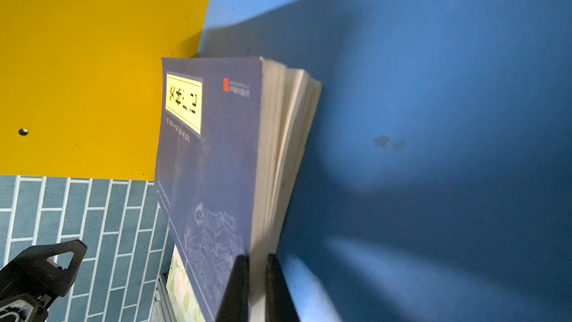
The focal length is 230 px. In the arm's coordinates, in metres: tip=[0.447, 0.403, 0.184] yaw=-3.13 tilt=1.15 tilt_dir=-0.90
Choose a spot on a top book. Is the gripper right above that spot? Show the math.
Top book: at (240, 106)
Spot straight below the gripper: (294, 260)
Gap right in the image ~ 0.012 m (measured parallel to the ground, though from here the point appears left of the landing spot)
Gap up in the image ~ 0.060 m
Image right, in the arm's axes = (cos(yaw), sin(yaw)) = (cos(-3.13), sin(-3.13)) = (-1.000, -0.012)
Image up, in the arm's axes = (-sin(yaw), cos(yaw)) = (0.012, -1.000)
Move = gap right * image right + gap up * image up = 0.012 * (-1.000, -0.012) + 0.060 * (0.012, -1.000) = (-0.011, -0.060) m
Target = tip + move = (0.447, 0.403) + (-0.011, -0.060) = (0.436, 0.343) m
Distance to move = sqrt((-0.011)**2 + (-0.060)**2) = 0.061 m
Lined up (within 0.02 m)? 0.061 >= 0.02, so no
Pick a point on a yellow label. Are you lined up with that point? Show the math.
Yellow label: at (184, 96)
Spot straight below the gripper: (294, 260)
Gap right in the image ~ -0.067 m
Gap up in the image ~ 0.099 m
Image right, in the arm's axes = (cos(yaw), sin(yaw)) = (cos(-3.13), sin(-3.13)) = (-1.000, -0.012)
Image up, in the arm's axes = (-sin(yaw), cos(yaw)) = (0.012, -1.000)
Move = gap right * image right + gap up * image up = -0.067 * (-1.000, -0.012) + 0.099 * (0.012, -1.000) = (0.068, -0.098) m
Target = tip + move = (0.447, 0.403) + (0.068, -0.098) = (0.515, 0.305) m
Distance to move = sqrt(0.068**2 + (-0.098)**2) = 0.119 m
Lined up (within 0.02 m)? 0.119 >= 0.02, so no
